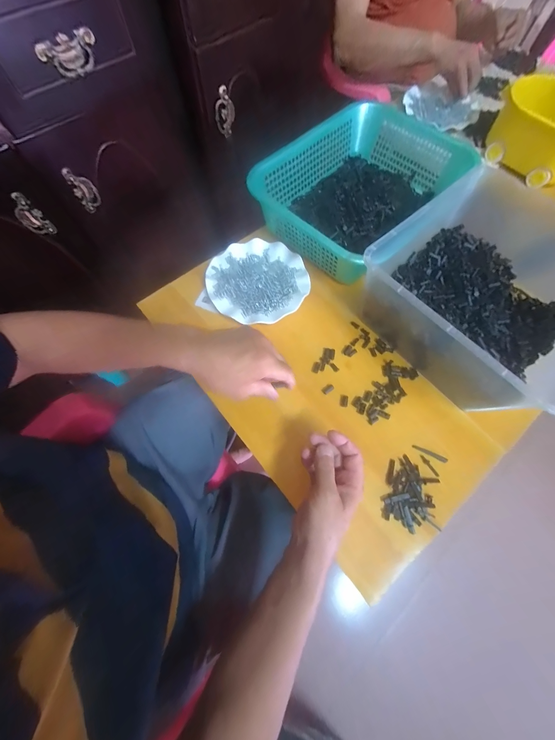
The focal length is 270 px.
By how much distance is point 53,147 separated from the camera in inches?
18.90

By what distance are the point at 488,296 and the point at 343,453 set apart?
39.7cm

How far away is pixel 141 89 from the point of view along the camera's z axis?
0.499 meters

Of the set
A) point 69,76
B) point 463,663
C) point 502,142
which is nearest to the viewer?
point 69,76

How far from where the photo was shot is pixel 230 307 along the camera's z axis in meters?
0.482

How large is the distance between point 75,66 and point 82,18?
0.190 feet

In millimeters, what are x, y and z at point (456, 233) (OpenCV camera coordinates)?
(327, -250, 492)

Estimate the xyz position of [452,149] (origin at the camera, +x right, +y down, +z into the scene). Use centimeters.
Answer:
(35.4, -44.7, 54.4)

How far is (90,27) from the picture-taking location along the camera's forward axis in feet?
1.347

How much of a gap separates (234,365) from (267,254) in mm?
321

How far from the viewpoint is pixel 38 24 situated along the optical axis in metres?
0.382

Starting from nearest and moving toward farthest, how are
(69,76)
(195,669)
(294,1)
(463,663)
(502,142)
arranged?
1. (195,669)
2. (69,76)
3. (294,1)
4. (502,142)
5. (463,663)

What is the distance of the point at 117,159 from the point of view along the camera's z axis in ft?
1.822

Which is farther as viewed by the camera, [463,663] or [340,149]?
[463,663]

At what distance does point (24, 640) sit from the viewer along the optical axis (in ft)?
0.598

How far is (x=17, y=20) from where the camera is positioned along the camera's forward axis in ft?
1.207

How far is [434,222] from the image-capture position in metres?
0.464

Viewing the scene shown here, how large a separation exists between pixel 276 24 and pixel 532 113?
1.819 feet

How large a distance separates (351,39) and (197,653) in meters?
1.269

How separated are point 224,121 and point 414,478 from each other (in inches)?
32.15

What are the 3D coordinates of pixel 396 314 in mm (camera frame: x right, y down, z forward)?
(200, -94, 452)

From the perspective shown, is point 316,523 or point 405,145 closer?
point 316,523

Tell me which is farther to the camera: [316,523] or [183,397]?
[183,397]
